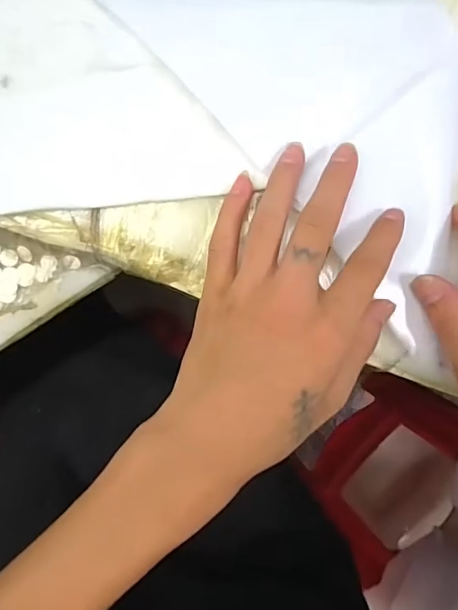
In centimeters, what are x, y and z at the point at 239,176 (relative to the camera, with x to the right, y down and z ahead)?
(0.6, -7.0, 24.9)

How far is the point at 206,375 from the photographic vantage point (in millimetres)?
228

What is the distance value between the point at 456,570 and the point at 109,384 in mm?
471

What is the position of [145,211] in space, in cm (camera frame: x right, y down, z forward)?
(-4.5, -5.1, 25.1)

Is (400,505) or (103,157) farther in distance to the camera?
(400,505)

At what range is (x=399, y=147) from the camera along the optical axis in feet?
0.90

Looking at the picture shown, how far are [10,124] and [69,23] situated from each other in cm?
5.9

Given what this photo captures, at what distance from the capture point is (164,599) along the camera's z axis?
0.41m

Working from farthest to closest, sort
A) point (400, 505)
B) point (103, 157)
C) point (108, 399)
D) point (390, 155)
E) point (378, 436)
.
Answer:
point (400, 505), point (378, 436), point (108, 399), point (390, 155), point (103, 157)

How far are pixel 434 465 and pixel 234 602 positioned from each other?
31.30 inches

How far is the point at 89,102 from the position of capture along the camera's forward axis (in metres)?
0.24

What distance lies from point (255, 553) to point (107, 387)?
20.8cm

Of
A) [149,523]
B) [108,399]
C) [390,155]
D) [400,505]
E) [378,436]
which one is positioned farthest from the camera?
[400,505]

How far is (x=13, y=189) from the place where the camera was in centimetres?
24.1

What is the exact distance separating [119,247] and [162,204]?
0.03 metres

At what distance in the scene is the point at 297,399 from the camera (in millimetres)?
218

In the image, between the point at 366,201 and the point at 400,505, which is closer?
the point at 366,201

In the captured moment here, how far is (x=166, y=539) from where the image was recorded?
0.22 m

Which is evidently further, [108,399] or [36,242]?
[108,399]

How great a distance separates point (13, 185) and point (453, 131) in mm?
247

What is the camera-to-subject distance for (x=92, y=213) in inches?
9.81

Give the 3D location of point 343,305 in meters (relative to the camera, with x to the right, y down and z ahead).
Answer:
(0.055, 0.000, 0.222)

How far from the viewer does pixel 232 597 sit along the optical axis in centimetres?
42.8
